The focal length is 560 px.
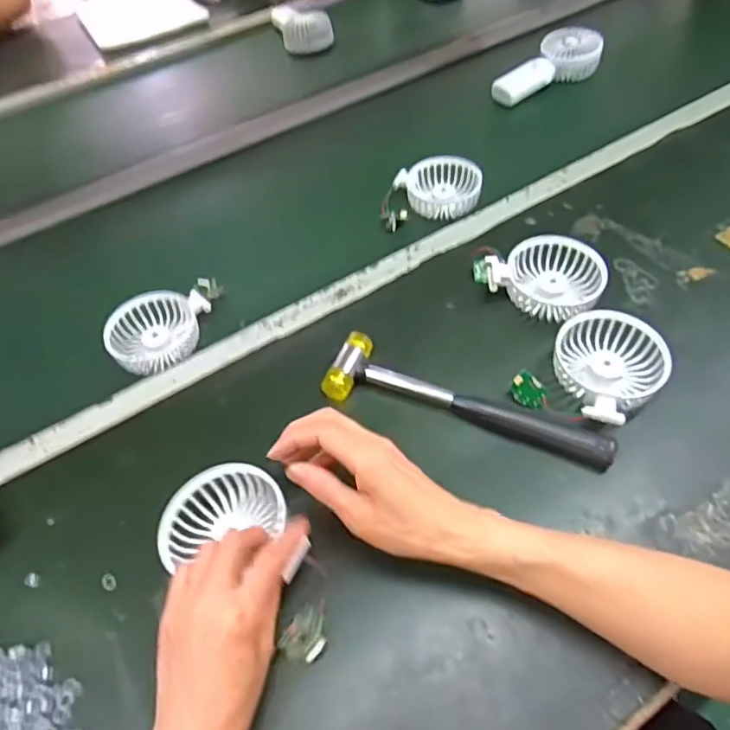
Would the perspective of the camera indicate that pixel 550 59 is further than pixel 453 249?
Yes

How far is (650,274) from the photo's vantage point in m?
0.561

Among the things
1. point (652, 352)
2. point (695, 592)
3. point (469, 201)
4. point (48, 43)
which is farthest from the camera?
point (48, 43)

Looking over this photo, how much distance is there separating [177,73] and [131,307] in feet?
2.333

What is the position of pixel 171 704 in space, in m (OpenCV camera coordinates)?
(-0.111, 0.194, 0.322)

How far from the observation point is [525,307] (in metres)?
0.527

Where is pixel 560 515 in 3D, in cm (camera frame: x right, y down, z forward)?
(14.9, 11.5, 42.8)

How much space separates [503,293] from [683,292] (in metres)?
0.173

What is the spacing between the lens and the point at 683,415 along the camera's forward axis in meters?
0.460

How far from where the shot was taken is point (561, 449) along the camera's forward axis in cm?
44.3

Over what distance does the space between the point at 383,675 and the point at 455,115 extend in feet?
2.485

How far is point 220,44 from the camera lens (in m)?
1.071

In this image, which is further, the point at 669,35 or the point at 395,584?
the point at 669,35

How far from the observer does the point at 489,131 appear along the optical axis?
2.793 feet

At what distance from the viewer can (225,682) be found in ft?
1.038

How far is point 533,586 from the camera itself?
0.355 metres

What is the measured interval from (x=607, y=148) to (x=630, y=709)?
0.610 metres

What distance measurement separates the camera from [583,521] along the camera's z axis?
42.1cm

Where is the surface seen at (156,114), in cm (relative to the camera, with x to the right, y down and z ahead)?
(-40.7, -49.0, 110.2)

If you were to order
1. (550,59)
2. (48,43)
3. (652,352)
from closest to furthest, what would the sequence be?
(652,352) < (550,59) < (48,43)

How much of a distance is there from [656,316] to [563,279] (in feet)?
0.303

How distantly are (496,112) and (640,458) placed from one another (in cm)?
60.4

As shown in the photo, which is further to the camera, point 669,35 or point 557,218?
point 669,35
